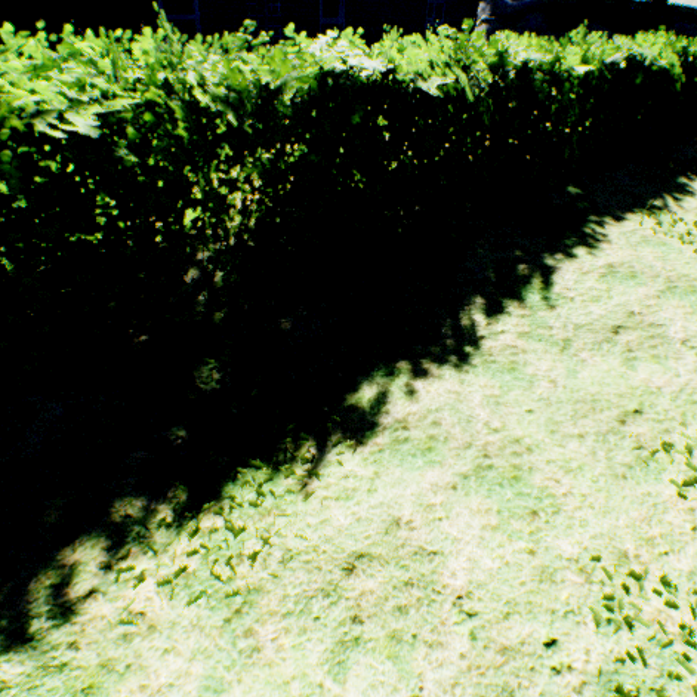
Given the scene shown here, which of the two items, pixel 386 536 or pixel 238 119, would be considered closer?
pixel 386 536

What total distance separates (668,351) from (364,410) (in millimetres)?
3459

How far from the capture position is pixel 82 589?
10.4 feet

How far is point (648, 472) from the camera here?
12.6 ft

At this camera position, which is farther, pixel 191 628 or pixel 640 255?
pixel 640 255

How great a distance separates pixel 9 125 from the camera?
3512 mm

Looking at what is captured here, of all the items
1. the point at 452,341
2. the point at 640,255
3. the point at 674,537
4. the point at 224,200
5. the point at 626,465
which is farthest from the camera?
the point at 640,255

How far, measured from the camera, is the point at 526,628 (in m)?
2.85

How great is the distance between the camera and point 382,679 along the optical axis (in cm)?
274

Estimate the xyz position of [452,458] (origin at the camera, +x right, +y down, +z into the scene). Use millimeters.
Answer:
(860, 877, 3894)

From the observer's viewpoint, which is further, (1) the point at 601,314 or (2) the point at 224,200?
(1) the point at 601,314

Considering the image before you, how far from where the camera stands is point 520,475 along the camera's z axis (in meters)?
3.76

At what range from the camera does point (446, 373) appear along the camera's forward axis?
4642mm

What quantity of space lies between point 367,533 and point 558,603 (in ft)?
4.13

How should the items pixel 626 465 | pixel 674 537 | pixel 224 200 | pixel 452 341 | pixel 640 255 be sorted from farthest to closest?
pixel 640 255 → pixel 452 341 → pixel 224 200 → pixel 626 465 → pixel 674 537

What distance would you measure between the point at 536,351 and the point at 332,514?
2.90 m

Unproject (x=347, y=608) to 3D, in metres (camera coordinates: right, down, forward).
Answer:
(0.01, 1.57, 3.03)

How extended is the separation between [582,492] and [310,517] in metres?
2.09

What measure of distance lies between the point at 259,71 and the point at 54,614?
15.2 feet

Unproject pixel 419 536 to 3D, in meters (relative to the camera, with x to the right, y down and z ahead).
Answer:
(0.50, 1.26, 3.31)

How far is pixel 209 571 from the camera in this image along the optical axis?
10.7 ft

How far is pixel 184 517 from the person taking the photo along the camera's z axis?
3547mm

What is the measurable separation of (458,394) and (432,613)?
6.35ft
